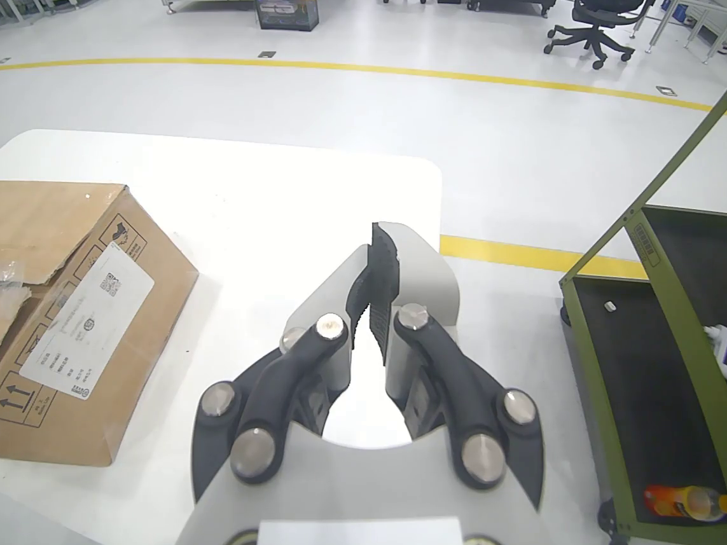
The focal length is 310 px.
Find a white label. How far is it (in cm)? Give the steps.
Location: (74, 350)
Opposite edges: (51, 387), (133, 260)
Apparent size = sqrt((133 - 51)**2 + (387 - 260)**2) = 151 px
True size ~ 11.9 cm
Distance = focal length * true size / apparent size = 310 * 11.9 / 151 = 24.4 cm
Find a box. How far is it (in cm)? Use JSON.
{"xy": [85, 289], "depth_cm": 24.2}
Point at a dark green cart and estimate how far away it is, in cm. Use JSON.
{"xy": [664, 418], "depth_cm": 70.1}
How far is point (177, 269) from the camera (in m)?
0.35
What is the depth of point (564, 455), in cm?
77.8
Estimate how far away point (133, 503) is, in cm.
25.3
